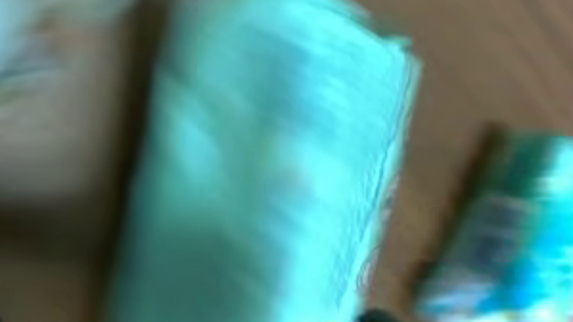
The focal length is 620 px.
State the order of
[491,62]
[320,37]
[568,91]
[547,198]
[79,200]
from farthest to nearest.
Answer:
[568,91] → [491,62] → [547,198] → [79,200] → [320,37]

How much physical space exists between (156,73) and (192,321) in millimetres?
56

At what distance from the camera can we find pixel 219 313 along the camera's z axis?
123 millimetres

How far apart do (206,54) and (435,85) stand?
0.115 meters

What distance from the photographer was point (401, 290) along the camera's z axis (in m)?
0.221

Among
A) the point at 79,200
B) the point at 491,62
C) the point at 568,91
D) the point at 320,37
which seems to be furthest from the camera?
the point at 568,91

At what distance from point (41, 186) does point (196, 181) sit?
0.117 ft

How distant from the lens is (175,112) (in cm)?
12.0

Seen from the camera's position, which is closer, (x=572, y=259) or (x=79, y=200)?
(x=79, y=200)

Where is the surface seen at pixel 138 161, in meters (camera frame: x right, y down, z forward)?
(-0.035, 0.000, 0.144)

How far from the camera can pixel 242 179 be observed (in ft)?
0.393

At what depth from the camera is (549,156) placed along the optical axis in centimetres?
21.1

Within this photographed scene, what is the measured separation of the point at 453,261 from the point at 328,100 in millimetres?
118

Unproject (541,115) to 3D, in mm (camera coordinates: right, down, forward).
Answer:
(99, -18, 261)

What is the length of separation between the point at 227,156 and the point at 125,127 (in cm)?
3.3

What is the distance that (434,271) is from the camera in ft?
0.753

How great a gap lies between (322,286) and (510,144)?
0.124 m

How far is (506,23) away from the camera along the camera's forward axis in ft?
0.765

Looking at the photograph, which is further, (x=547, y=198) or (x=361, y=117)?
(x=547, y=198)

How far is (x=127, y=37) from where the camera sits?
5.32 inches

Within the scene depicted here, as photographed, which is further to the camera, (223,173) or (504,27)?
(504,27)

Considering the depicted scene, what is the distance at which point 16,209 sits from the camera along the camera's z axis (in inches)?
4.95

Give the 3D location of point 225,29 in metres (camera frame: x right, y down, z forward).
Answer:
(-0.012, -0.025, 0.115)
